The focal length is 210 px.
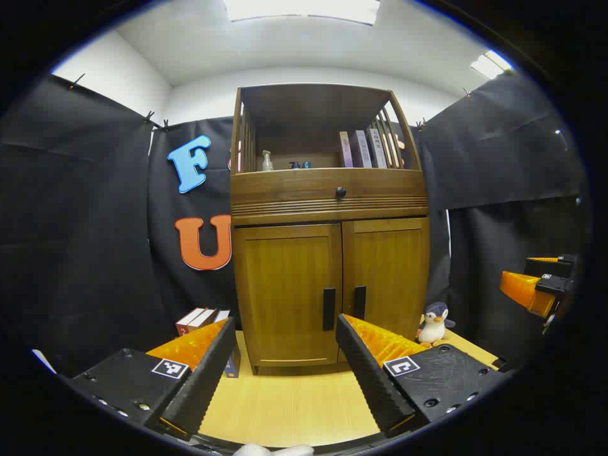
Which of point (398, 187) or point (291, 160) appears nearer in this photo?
point (398, 187)

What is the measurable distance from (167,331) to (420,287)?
1.128m

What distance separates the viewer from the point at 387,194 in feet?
1.614

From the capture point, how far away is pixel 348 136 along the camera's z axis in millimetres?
705

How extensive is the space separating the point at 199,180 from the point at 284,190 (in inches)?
25.65

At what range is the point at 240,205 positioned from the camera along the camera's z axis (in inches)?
18.56

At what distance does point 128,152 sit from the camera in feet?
2.022

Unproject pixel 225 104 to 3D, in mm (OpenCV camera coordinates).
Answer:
(-456, -853, 945)

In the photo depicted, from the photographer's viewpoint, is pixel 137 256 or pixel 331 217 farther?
pixel 137 256

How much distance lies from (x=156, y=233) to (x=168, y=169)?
39.3 centimetres

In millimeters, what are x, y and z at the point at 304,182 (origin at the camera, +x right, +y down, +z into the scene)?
(3, -126, 486)

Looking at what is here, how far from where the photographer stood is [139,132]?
657mm

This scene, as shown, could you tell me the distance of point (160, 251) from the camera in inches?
32.67

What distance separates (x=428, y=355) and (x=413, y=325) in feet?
1.891

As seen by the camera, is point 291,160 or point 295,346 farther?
point 291,160

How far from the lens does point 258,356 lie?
486 millimetres

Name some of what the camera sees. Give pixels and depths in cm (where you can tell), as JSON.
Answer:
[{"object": "plush penguin", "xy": [434, 323], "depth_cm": 46.9}, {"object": "wooden shoe cabinet", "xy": [329, 209], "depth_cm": 48.4}, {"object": "bottle", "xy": [266, 161], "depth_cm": 79.9}, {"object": "light wooden tabletop", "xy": [291, 399]}]

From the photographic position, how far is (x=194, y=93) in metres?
1.032
